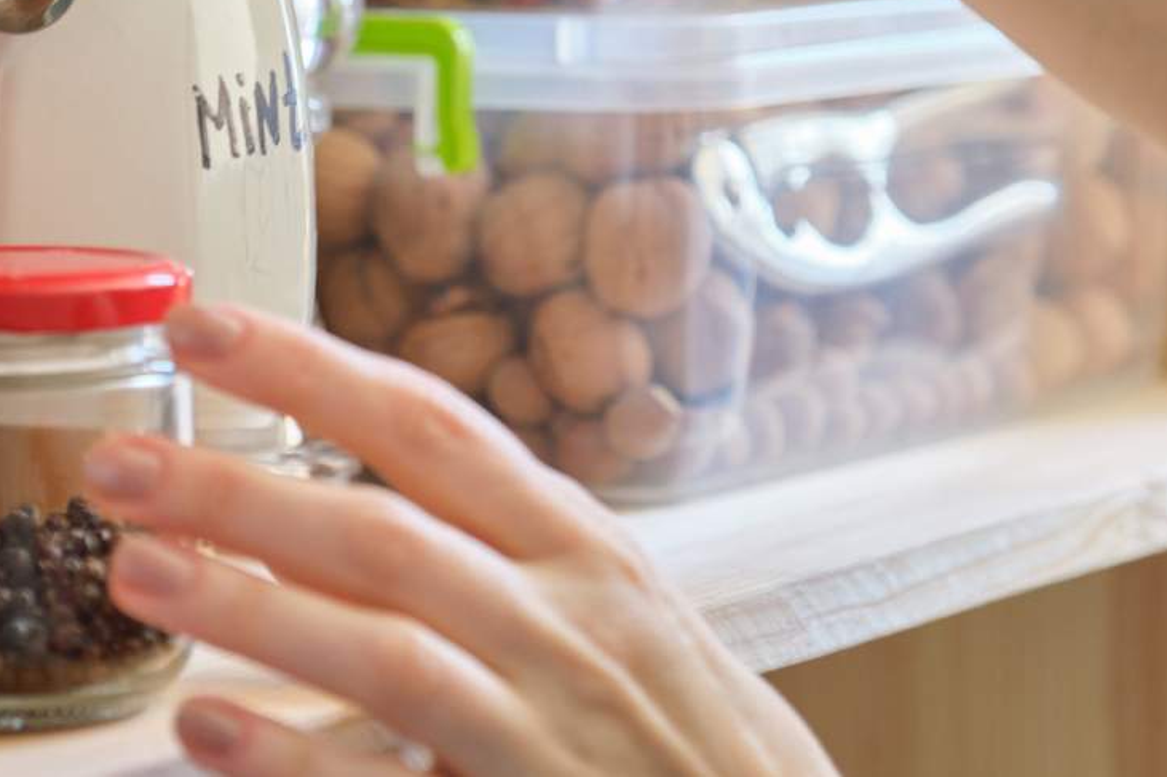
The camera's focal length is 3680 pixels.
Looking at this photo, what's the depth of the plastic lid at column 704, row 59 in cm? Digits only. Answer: 98.0
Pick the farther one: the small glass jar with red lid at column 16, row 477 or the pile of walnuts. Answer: pile of walnuts
